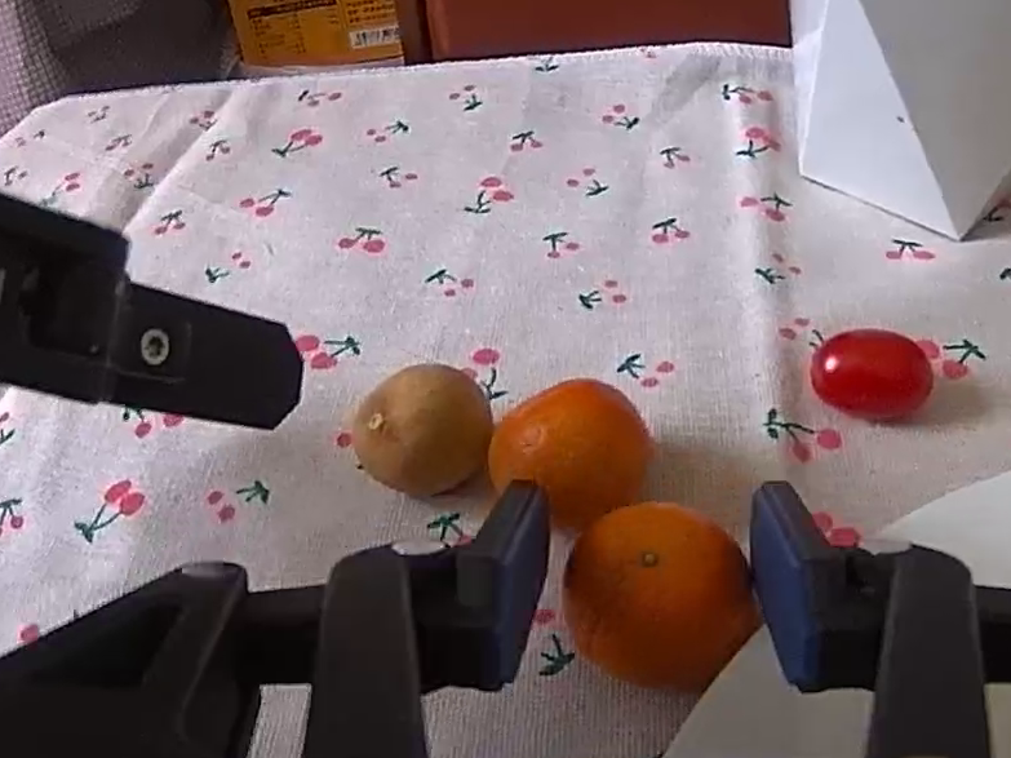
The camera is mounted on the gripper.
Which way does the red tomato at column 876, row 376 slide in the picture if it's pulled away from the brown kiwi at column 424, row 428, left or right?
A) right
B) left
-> A
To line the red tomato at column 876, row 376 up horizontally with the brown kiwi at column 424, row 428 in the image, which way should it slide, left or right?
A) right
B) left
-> B
